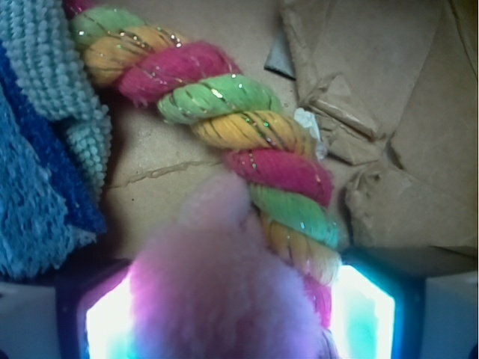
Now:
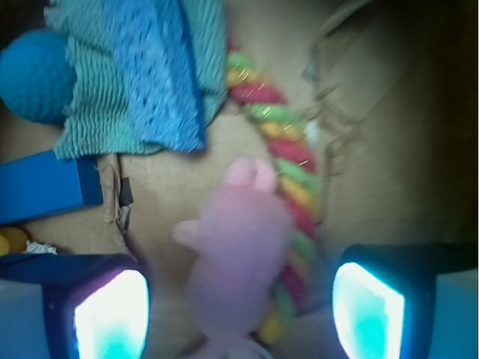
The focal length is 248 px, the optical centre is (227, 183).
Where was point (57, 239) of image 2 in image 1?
out of view
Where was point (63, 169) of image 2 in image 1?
out of view
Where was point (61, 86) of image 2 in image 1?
out of view
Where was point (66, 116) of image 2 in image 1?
out of view
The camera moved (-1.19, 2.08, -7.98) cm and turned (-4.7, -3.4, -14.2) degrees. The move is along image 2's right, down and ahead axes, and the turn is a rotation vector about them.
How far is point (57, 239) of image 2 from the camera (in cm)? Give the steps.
Same point in image 1: out of view, so can't triangulate
Estimated depth ≈ 12.1 cm
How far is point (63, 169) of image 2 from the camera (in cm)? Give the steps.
Same point in image 1: out of view, so can't triangulate
Estimated depth ≈ 10.8 cm
